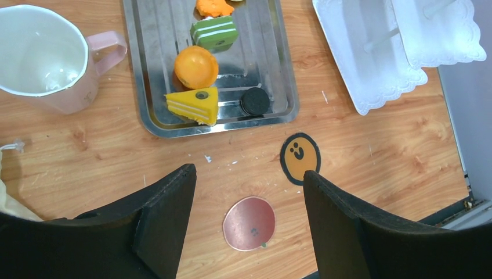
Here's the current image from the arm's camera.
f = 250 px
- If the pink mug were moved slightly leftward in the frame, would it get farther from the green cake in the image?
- Yes
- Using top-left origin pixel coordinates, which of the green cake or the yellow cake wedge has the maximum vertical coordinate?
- The yellow cake wedge
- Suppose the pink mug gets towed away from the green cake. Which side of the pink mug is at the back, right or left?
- Right
